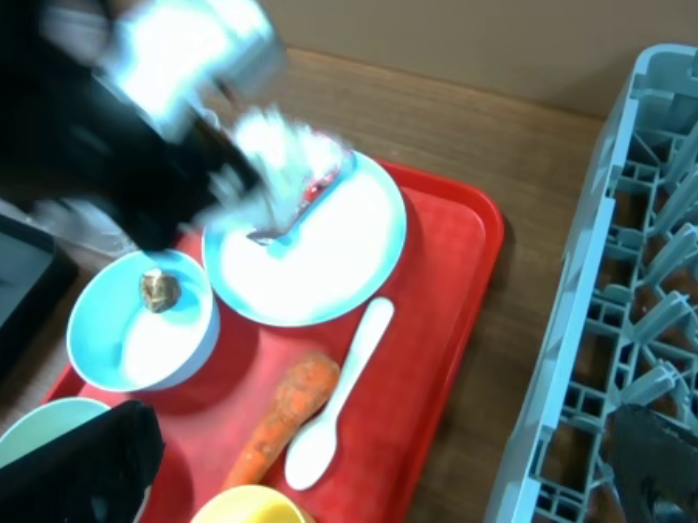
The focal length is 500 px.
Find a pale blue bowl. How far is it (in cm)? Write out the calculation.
Position in the image: (140, 349)
Edge pixels: (69, 322), (219, 322)
Span in pixels = 219 - 69 = 150 px
Physical span: about 12.1 cm
Depth = focal length * physical span / span in pixels = 500 * 12.1 / 150 = 40.3 cm
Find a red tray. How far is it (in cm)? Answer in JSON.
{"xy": [208, 412], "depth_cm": 39.8}
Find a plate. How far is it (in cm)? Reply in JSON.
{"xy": [298, 281], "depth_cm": 44.0}
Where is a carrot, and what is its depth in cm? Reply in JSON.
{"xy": [309, 382], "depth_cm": 36.3}
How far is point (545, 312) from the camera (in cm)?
41.0
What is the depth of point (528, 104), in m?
0.517
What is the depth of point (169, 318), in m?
0.438
